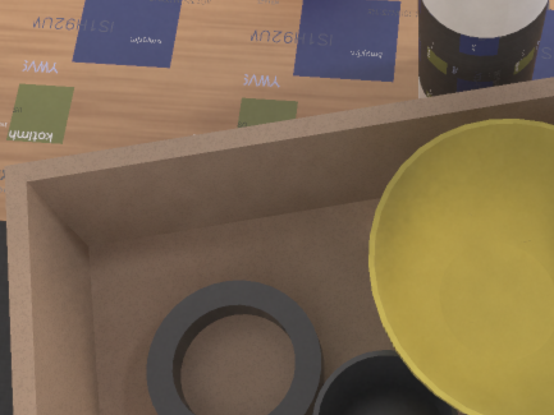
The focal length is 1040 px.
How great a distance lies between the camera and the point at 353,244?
2.257ft

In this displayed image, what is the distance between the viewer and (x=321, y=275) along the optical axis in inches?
26.91

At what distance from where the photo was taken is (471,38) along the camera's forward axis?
569 millimetres

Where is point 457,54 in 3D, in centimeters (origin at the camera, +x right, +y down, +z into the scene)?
(10.4, -8.9, 59.1)

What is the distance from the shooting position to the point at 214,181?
2.088 ft

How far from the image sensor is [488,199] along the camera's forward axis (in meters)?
0.60

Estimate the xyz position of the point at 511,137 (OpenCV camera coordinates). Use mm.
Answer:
(131, -40, 573)

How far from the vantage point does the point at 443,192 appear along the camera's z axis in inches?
23.02

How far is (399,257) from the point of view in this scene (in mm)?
570

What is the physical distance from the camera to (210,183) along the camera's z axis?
0.64 metres

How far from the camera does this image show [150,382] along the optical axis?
649 mm

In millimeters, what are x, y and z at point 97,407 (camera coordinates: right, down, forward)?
(-112, 126, 669)
